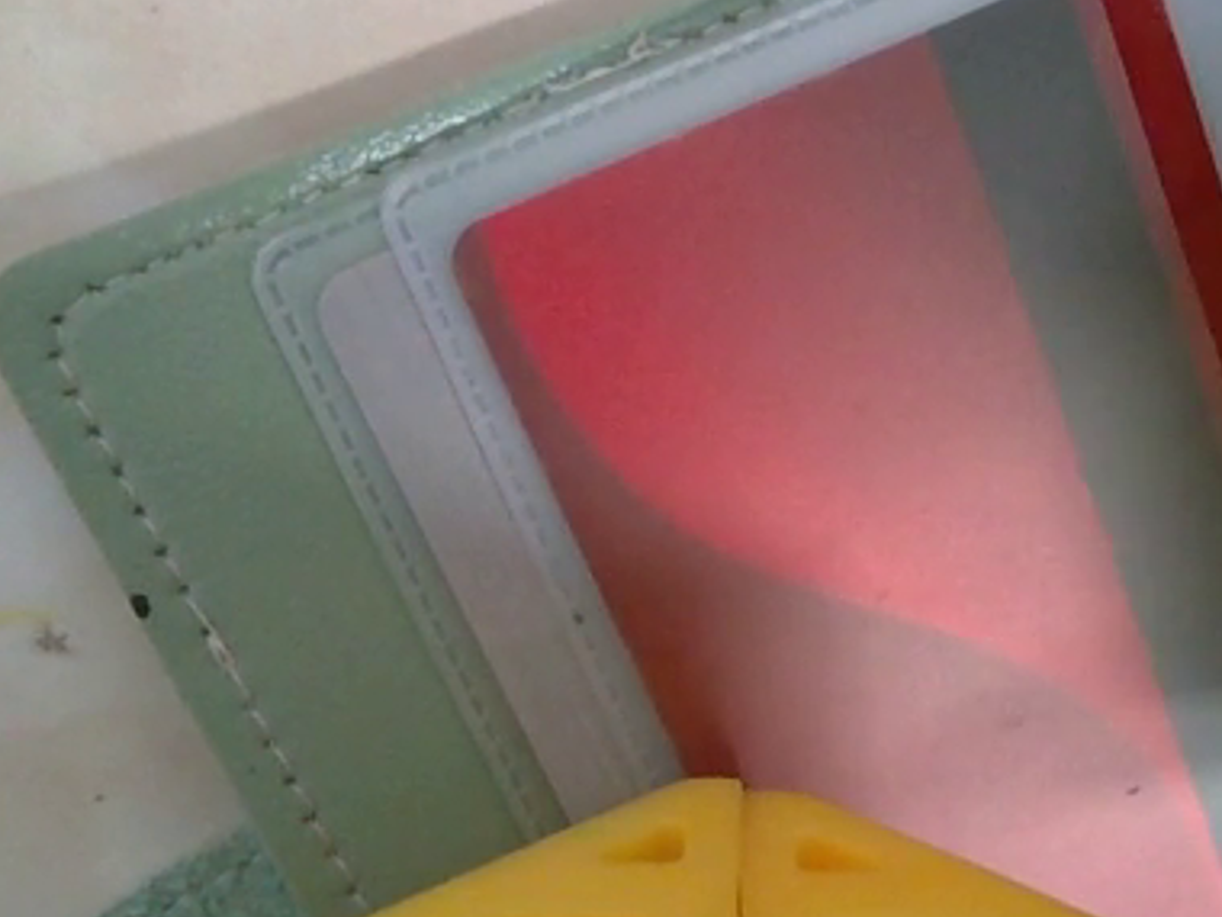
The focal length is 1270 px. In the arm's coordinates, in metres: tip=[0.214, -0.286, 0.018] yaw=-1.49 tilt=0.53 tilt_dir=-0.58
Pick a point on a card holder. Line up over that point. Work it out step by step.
Card holder: at (207, 477)
Going straight down, the gripper lands at: (722, 830)
Gap right in the picture ~ -0.037 m
Gap up in the picture ~ 0.029 m
Picture right, in the arm's axes = (cos(yaw), sin(yaw)) = (cos(-1.49), sin(-1.49)) = (0.081, -0.997)
Picture up, in the arm's axes = (-sin(yaw), cos(yaw)) = (0.997, 0.081)
Move = gap right * picture right + gap up * picture up = -0.037 * (0.081, -0.997) + 0.029 * (0.997, 0.081) = (0.026, 0.039) m
Target = tip + move = (0.214, -0.286) + (0.026, 0.039) = (0.240, -0.247) m
Length of the move = sqrt(0.026**2 + 0.039**2) = 0.047 m
Lined up to begin with (within 0.02 m)? 0.047 >= 0.02, so no
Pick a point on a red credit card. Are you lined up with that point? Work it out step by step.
Red credit card: at (850, 477)
Going straight down, the gripper lands at: (722, 830)
Gap right in the picture ~ 0.007 m
Gap up in the picture ~ 0.029 m
Picture right, in the arm's axes = (cos(yaw), sin(yaw)) = (cos(-1.49), sin(-1.49)) = (0.081, -0.997)
Picture up, in the arm's axes = (-sin(yaw), cos(yaw)) = (0.997, 0.081)
Move = gap right * picture right + gap up * picture up = 0.007 * (0.081, -0.997) + 0.029 * (0.997, 0.081) = (0.029, -0.005) m
Target = tip + move = (0.214, -0.286) + (0.029, -0.005) = (0.243, -0.291) m
Length of the move = sqrt(0.029**2 + (-0.005)**2) = 0.029 m
Lined up (within 0.02 m)? 0.029 >= 0.02, so no
